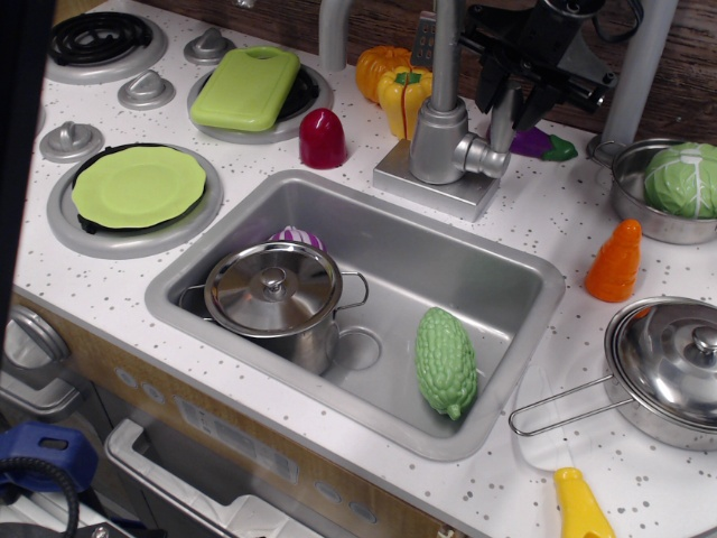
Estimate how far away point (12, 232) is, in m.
0.15
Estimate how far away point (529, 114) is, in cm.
45.9
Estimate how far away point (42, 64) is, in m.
0.14
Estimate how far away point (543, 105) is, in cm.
44.6
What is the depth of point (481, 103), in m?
0.47
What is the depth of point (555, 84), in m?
0.43
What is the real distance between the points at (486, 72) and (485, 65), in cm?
0.5
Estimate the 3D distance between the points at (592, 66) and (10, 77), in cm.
37.1
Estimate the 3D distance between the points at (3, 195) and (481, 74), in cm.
36.0
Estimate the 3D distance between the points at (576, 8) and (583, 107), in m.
0.08
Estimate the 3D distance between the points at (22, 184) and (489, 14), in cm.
35.2
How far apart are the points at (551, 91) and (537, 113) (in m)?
0.02
